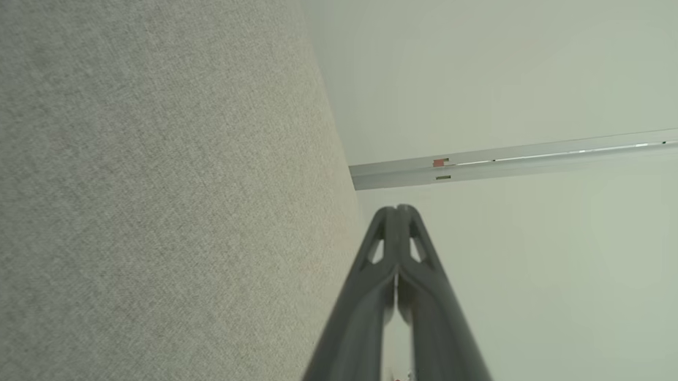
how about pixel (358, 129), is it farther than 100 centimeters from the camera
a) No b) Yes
a) No
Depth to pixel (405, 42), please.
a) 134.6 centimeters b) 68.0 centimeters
b) 68.0 centimeters
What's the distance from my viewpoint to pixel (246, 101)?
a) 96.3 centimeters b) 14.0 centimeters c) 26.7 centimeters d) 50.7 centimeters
c) 26.7 centimeters
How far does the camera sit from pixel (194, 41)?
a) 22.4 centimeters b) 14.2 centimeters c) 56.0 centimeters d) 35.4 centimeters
a) 22.4 centimeters
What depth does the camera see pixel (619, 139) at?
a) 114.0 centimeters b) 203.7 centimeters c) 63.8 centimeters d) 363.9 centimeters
c) 63.8 centimeters
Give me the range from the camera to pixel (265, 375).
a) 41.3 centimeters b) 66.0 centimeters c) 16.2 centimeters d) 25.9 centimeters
d) 25.9 centimeters
